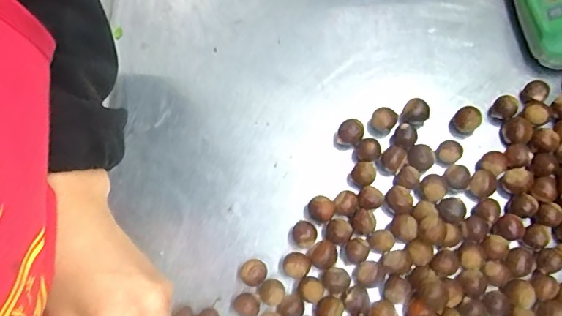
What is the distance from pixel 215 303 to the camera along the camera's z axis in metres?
0.420

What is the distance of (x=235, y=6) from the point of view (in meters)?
0.502

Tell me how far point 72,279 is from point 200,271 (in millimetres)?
150

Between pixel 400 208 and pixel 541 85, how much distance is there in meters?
0.181

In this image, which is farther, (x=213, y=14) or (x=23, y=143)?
(x=213, y=14)

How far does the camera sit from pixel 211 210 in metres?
0.440

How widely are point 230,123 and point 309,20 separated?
141 mm

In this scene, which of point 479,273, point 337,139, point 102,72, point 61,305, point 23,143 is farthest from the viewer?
point 337,139

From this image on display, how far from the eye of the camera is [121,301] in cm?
28.8

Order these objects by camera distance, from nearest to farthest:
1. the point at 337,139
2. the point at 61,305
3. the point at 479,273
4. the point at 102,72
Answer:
the point at 61,305, the point at 102,72, the point at 479,273, the point at 337,139

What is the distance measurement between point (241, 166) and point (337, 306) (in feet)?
0.499

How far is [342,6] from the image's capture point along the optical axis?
1.657 feet

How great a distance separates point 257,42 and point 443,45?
190mm

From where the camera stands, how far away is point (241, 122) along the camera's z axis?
46.3cm

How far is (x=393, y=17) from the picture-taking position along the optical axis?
0.499 meters

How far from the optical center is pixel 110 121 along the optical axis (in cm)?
32.8

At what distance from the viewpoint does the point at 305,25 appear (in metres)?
0.499

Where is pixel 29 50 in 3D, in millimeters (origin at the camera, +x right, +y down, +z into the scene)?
(-112, -48, 213)

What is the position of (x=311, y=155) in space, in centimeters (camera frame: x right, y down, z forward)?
(2.9, -0.2, 45.7)

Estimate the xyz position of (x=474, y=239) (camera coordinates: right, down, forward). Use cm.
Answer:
(17.0, 7.2, 42.1)

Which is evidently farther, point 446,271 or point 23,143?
point 446,271

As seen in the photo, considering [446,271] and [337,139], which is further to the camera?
[337,139]

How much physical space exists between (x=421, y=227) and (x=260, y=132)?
0.171 m
